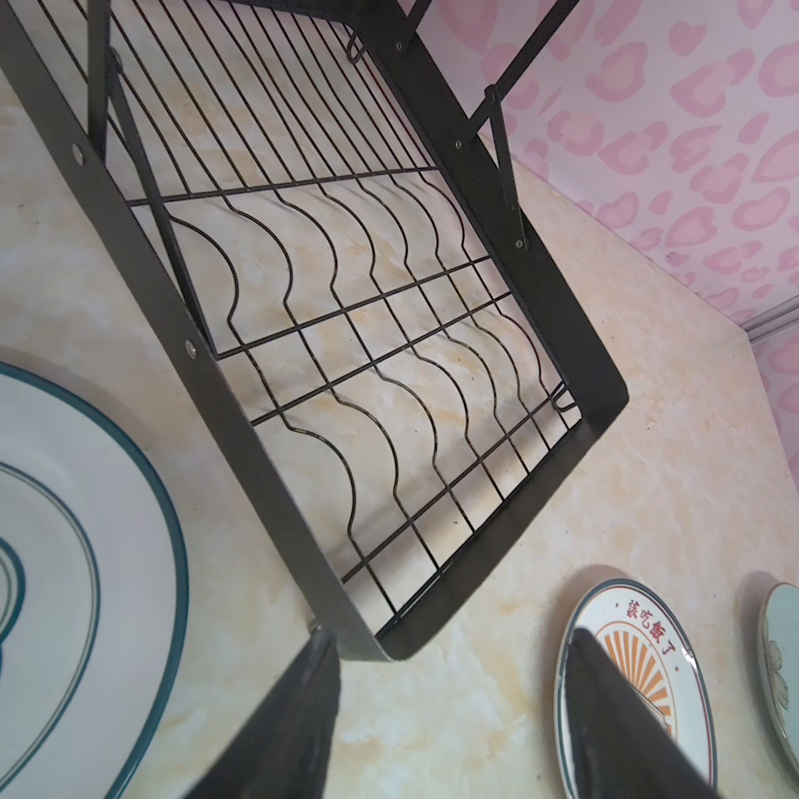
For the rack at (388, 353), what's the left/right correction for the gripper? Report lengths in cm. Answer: 3.7 centimetres to the left, more or less.
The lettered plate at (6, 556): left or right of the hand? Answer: Left, as far as I can tell.
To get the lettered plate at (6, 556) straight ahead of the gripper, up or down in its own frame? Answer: It's down.
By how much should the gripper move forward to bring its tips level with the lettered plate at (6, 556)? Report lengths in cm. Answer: Roughly 7.3 centimetres.
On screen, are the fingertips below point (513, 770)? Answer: No.
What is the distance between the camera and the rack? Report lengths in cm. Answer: I'd estimate 29.4 centimetres.
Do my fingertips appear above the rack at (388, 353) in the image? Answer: No.
